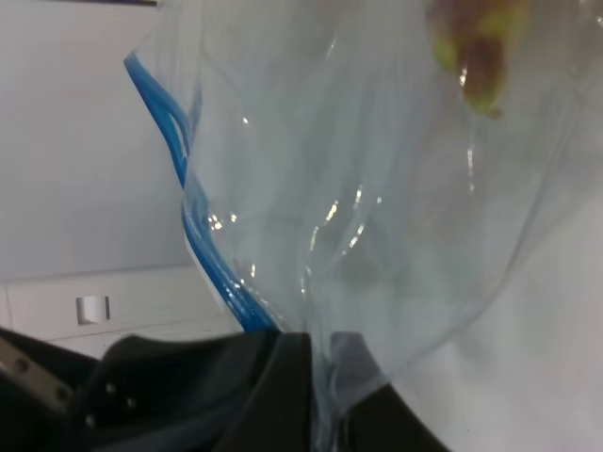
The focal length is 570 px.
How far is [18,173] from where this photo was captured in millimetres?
876

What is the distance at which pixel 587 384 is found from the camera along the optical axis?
194 mm

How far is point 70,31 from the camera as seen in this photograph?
74.8 cm

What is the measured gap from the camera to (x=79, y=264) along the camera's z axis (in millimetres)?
1060

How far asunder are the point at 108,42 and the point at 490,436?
0.706 metres

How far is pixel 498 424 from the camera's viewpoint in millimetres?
240

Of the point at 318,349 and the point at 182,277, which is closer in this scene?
the point at 318,349

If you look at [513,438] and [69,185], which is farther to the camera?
[69,185]

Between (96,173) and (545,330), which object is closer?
(545,330)

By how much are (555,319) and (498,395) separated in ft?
0.164

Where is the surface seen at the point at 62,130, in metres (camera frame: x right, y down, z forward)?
(-0.349, -0.140, 0.840)

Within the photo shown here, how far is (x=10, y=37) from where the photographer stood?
2.408 feet

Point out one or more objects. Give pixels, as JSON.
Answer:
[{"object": "bag", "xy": [377, 187]}]

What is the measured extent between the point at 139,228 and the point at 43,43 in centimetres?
36.6

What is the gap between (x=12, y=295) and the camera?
1.137m

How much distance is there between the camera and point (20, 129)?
0.822 meters

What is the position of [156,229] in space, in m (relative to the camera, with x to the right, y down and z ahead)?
(-0.263, 0.004, 1.031)

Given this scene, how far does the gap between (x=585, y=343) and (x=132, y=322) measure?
1194mm
